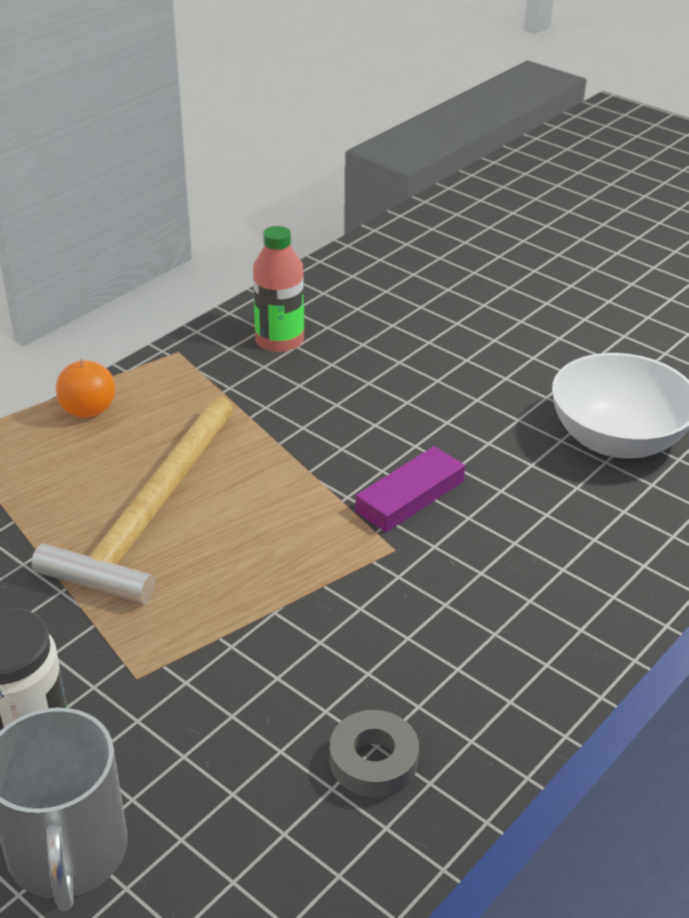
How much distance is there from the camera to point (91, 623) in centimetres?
110.6

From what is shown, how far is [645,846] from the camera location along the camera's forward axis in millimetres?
907

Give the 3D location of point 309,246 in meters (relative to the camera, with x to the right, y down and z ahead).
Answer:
(-0.084, -0.517, 3.087)

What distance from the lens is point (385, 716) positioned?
3.297 feet

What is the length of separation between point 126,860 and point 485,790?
0.903ft

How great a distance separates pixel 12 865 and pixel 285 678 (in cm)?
26.9

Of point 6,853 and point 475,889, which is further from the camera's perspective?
point 6,853

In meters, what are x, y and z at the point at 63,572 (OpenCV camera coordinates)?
(-0.251, 0.101, 1.129)

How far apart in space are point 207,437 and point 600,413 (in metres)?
0.416

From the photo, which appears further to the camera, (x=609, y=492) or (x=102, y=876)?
(x=609, y=492)

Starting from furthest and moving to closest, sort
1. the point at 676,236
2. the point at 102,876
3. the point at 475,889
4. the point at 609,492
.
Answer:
the point at 676,236 → the point at 609,492 → the point at 102,876 → the point at 475,889

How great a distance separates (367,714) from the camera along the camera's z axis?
39.61 inches

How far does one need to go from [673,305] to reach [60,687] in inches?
35.61

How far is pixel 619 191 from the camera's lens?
5.752 ft

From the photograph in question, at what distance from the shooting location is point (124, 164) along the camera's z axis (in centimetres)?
273.4

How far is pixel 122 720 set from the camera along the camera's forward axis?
1023 mm

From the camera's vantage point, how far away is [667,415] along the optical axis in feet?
4.337
